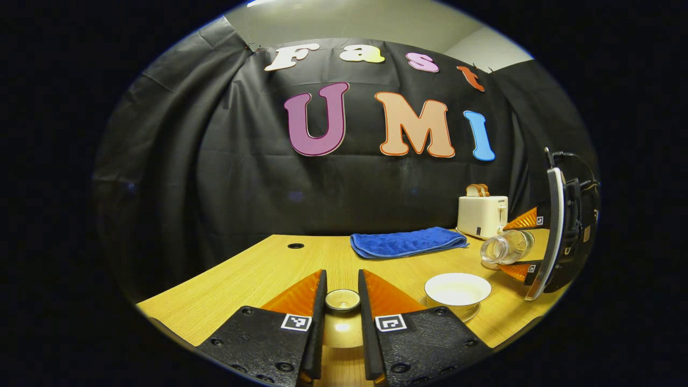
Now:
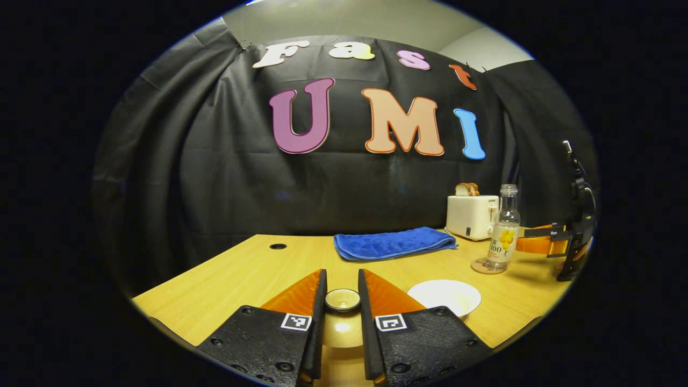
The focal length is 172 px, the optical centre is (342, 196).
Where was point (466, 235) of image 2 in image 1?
[477, 234]
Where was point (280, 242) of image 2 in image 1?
[298, 241]
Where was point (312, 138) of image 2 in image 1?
[328, 141]
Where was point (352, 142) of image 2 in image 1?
[367, 144]
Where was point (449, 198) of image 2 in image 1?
[460, 198]
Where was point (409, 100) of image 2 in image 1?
[421, 103]
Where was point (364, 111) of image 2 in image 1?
[377, 114]
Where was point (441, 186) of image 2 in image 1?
[452, 187]
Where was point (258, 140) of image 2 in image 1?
[274, 143]
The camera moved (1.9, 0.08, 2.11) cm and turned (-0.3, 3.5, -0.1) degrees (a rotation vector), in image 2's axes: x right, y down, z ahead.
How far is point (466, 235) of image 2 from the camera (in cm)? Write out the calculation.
Same point in image 1: (477, 234)
Lens distortion: too large to triangulate
Depth ≈ 44.4 cm
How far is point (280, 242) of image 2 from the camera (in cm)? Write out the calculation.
Same point in image 1: (298, 241)
Lens distortion: too large to triangulate
Depth ≈ 54.2 cm
